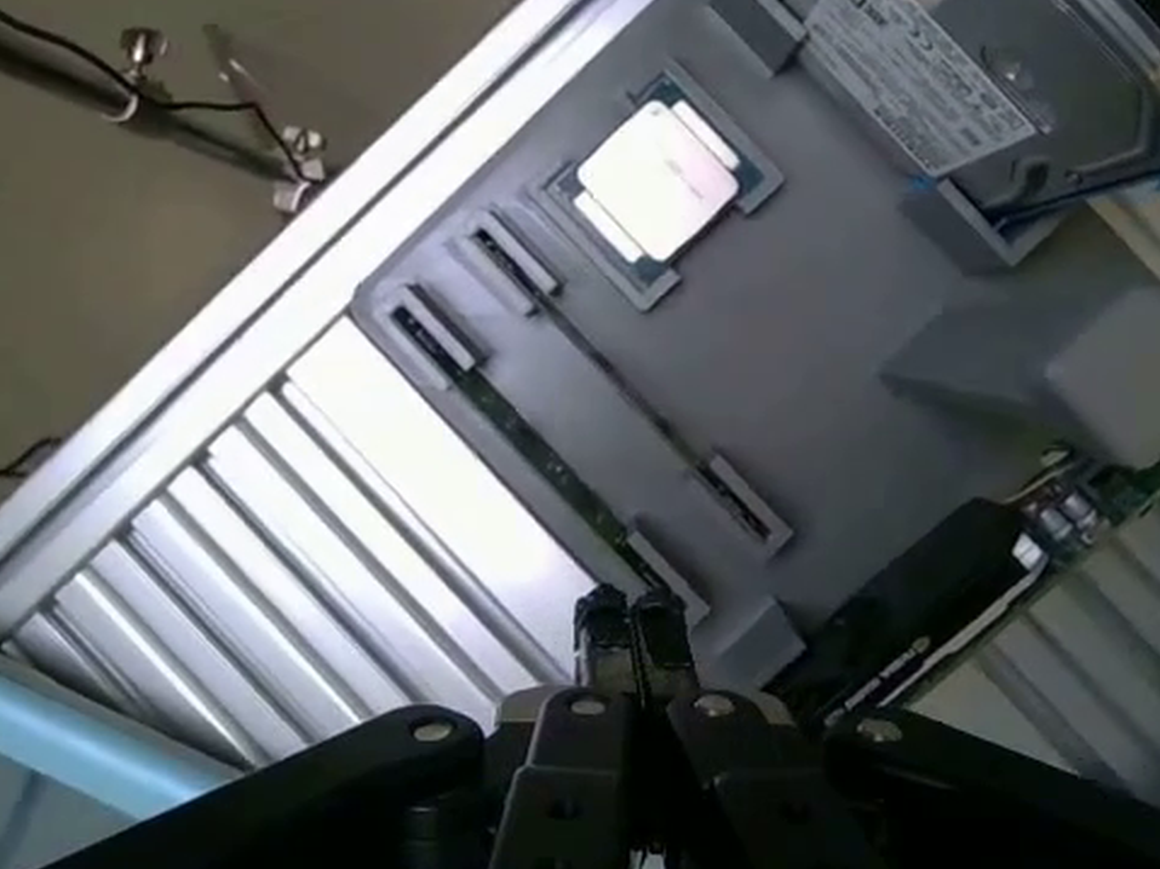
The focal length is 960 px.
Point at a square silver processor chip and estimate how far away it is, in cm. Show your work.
Location: (659, 177)
Edges: (603, 235), (711, 131)
Apparent size = sqrt((711 - 603)**2 + (235 - 131)**2) = 150 px
Real size ~ 4.9 cm
Distance from the camera = focal length * real size / apparent size = 960 * 4.9 / 150 = 31.4 cm
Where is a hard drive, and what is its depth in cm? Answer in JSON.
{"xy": [972, 25], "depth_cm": 21.1}
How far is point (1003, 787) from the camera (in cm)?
9.2
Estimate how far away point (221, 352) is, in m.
0.339
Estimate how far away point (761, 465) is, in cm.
32.1
